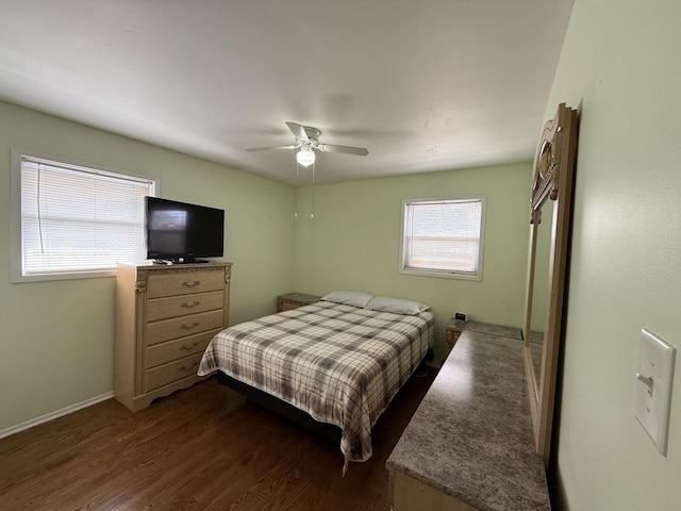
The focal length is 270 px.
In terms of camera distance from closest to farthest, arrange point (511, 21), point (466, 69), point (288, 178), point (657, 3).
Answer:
point (657, 3), point (511, 21), point (466, 69), point (288, 178)

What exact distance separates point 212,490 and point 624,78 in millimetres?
2524

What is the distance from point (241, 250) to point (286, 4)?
9.97 feet

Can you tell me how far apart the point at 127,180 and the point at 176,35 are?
1.93 metres

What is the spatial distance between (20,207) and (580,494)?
3503mm

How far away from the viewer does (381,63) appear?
145 centimetres

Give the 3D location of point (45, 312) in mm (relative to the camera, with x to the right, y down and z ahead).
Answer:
(-2436, 470, 2232)

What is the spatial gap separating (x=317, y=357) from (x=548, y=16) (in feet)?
7.39

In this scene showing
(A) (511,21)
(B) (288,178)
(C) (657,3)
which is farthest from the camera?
(B) (288,178)

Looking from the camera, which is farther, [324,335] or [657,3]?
[324,335]

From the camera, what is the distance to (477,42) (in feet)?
4.20

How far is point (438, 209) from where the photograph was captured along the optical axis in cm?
351

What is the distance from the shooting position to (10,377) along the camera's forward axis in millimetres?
2080

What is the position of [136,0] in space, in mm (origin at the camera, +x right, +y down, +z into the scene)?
(-852, -1065, 1131)

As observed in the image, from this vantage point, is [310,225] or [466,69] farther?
[310,225]

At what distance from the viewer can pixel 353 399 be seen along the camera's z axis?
5.77ft

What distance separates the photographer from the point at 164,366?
2.58m

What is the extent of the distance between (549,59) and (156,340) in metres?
3.48

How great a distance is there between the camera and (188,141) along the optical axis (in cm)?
267

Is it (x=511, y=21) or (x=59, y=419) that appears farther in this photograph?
(x=59, y=419)

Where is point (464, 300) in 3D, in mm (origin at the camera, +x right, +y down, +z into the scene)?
(1508, 550, 3291)

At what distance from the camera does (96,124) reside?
2.33 metres

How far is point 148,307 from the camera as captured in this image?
2.44 meters
